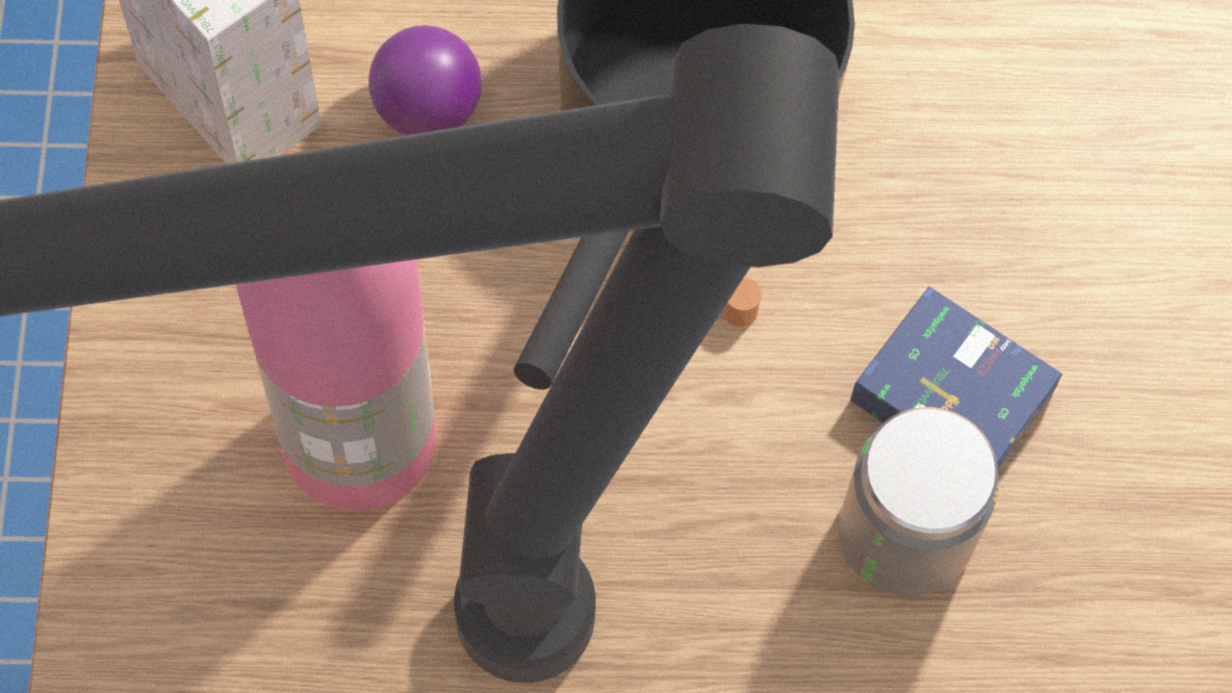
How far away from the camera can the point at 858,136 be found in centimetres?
149.4

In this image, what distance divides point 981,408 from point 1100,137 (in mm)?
210

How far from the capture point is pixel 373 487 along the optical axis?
1363mm

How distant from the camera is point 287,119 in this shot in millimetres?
1452

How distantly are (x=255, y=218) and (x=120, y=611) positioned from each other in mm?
520

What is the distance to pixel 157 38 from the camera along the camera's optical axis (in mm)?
1414

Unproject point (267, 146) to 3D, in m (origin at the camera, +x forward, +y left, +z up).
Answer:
(1.460, 0.205, 0.117)

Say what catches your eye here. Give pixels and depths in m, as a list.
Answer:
- box [957,372]: 1.403 m
- cap [743,304]: 1.422 m

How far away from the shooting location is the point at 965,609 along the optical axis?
54.23 inches

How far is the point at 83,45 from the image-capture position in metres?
2.554

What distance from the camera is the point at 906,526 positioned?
128.7cm

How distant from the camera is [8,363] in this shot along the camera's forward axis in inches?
94.94

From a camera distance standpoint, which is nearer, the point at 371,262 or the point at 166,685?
the point at 371,262

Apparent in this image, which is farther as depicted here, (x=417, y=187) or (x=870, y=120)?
(x=870, y=120)

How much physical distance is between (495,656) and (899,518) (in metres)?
0.228

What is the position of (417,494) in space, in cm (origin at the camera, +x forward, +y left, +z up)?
(139.7, 11.2, -8.3)

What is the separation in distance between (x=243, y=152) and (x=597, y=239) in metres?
0.237

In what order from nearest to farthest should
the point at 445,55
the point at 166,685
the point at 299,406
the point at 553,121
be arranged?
the point at 553,121 < the point at 299,406 < the point at 166,685 < the point at 445,55
